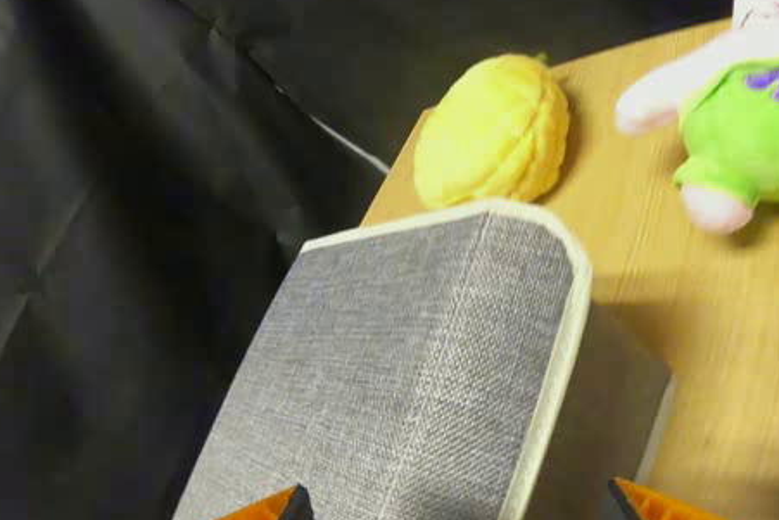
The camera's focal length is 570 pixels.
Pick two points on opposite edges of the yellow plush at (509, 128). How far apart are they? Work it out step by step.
True size ≈ 14.9 cm
Edges: (412, 136), (570, 124)
Apparent size = sqrt((570 - 412)^2 + (136 - 124)^2) = 158 px
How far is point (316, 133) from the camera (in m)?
1.041
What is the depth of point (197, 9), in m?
0.900
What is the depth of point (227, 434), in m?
0.314
